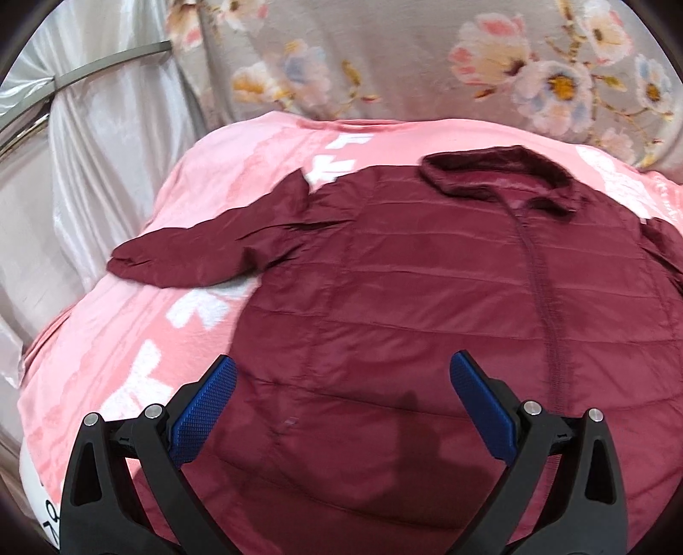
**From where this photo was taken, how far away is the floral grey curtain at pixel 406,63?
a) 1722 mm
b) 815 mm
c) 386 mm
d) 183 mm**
c

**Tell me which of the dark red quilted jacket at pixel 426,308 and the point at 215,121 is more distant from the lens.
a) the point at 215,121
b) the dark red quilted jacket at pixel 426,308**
a

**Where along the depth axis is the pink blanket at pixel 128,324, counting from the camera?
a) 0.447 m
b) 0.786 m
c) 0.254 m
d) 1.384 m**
c

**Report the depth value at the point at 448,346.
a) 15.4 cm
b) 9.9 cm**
a

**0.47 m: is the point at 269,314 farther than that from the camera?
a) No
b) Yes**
a

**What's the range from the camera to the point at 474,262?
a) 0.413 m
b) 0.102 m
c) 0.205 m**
c

